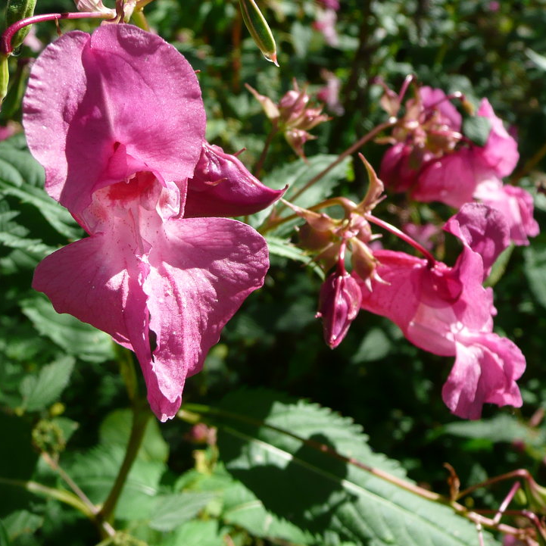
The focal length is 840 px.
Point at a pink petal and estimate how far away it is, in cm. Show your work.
Location: (112, 112)
Edges: (26, 138), (198, 85)
Span in pixels = sqrt((198 - 26)**2 + (138 - 85)**2) = 180 px
True span ~ 1.8 cm
Depth = focal length * true span / span in pixels = 840 * 1.8 / 180 = 8.4 cm
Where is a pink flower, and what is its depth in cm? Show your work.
Location: (136, 202)
Edges: (92, 34), (179, 406)
Span in pixels = sqrt((179 - 92)**2 + (406 - 34)**2) = 382 px
True span ~ 3.9 cm
Depth = focal length * true span / span in pixels = 840 * 3.9 / 382 = 8.6 cm
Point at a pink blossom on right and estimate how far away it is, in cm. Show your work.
Location: (454, 311)
Edges: (444, 226), (480, 415)
Span in pixels = sqrt((480 - 444)**2 + (415 - 226)**2) = 192 px
True span ~ 2.5 cm
Depth = focal length * true span / span in pixels = 840 * 2.5 / 192 = 10.9 cm
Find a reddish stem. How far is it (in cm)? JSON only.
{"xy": [38, 20], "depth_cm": 8.2}
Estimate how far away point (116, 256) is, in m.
0.09
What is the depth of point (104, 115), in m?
0.08
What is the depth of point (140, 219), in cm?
9.2
